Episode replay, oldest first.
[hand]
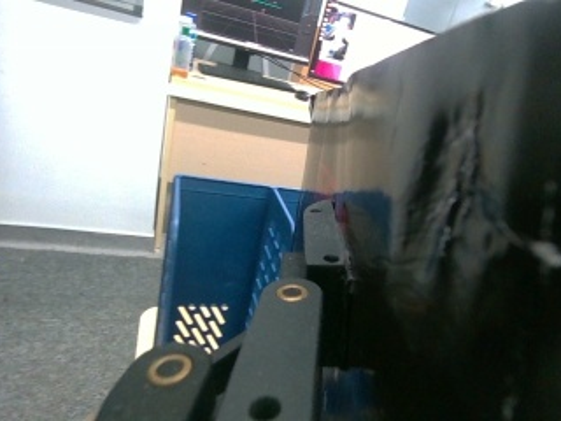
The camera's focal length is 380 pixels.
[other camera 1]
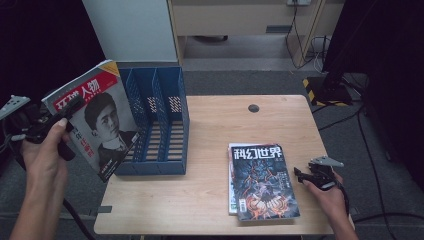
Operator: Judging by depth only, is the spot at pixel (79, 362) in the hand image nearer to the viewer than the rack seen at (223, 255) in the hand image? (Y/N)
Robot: N.
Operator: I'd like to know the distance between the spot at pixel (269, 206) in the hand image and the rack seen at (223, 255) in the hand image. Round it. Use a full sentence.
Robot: In the real scene, the spot at pixel (269, 206) in the hand image and the rack seen at (223, 255) in the hand image are separated by 7 cm, point to point.
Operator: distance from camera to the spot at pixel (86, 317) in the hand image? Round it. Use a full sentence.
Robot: The photo places the spot at pixel (86, 317) in the hand image at a depth of 128 cm.
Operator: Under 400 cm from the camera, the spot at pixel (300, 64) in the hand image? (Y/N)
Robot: Y.
